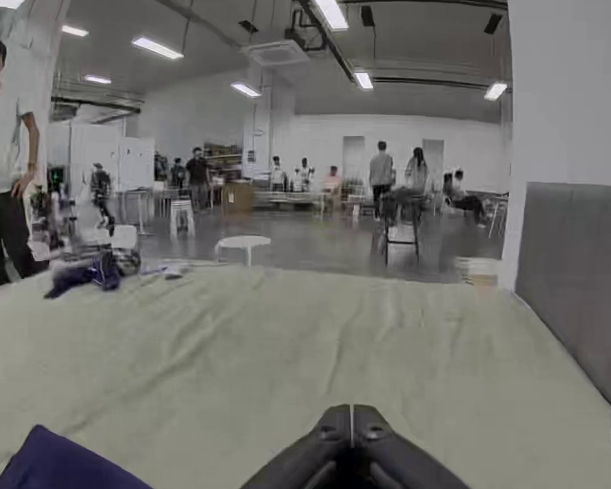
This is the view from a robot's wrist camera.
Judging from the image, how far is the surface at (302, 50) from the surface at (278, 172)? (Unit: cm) around 417 centimetres
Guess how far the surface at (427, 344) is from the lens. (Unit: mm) around 616 millimetres
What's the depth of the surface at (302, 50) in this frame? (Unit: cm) around 541 centimetres
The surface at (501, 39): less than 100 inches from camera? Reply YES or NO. NO
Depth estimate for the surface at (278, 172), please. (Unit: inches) around 363 inches
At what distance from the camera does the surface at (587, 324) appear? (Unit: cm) around 46 centimetres
